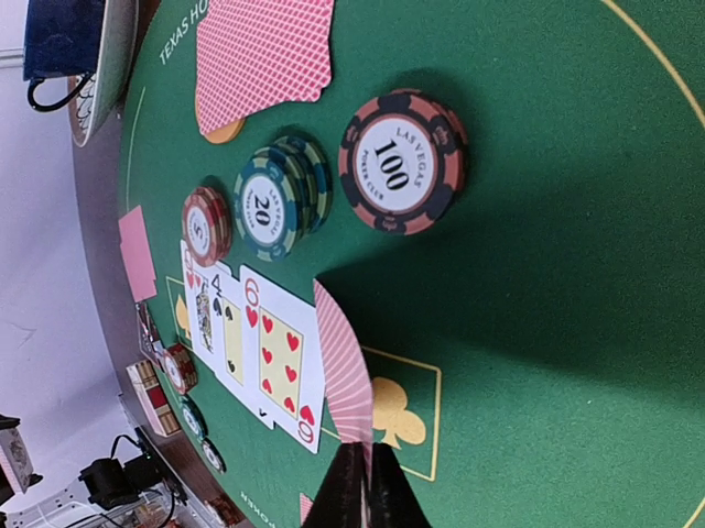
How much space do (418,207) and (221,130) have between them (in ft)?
0.371

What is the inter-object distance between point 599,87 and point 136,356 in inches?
20.68

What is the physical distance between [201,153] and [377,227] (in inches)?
5.03

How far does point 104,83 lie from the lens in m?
0.213

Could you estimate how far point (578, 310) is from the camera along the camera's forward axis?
0.085 meters

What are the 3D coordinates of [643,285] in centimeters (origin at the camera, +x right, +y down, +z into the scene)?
(6.9, 0.6, 7.2)

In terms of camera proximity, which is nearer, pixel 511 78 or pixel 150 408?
pixel 511 78

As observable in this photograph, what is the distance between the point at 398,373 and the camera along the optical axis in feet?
0.424

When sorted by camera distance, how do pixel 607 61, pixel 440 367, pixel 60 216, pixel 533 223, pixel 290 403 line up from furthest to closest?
pixel 60 216 → pixel 290 403 → pixel 440 367 → pixel 533 223 → pixel 607 61

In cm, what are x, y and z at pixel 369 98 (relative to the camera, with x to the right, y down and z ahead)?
(0.4, -5.2, 11.1)

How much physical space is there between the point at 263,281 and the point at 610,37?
16.0 centimetres

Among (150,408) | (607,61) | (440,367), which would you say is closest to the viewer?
(607,61)

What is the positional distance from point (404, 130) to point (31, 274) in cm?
75.2

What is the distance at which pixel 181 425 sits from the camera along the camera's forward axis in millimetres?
362

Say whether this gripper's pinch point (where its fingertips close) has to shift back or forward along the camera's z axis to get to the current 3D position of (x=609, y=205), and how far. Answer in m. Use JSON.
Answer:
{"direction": "back", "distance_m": 0.018}

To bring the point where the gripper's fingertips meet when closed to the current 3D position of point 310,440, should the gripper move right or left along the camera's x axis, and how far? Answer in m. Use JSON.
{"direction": "left", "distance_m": 0.027}

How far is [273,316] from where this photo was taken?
0.171m

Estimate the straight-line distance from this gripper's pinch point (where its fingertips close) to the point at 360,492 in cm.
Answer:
2.3

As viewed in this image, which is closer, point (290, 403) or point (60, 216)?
point (290, 403)

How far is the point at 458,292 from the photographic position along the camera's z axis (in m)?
0.107

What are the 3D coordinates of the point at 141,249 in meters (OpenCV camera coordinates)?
(-0.188, -0.011, 0.287)

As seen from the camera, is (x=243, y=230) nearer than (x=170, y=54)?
Yes

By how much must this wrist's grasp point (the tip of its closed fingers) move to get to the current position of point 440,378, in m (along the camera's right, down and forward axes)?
(0.026, -0.015, 0.026)

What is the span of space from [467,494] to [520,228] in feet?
0.338

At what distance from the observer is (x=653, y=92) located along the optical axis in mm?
60

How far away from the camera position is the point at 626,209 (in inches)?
2.83

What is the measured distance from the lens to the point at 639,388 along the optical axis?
7.6cm
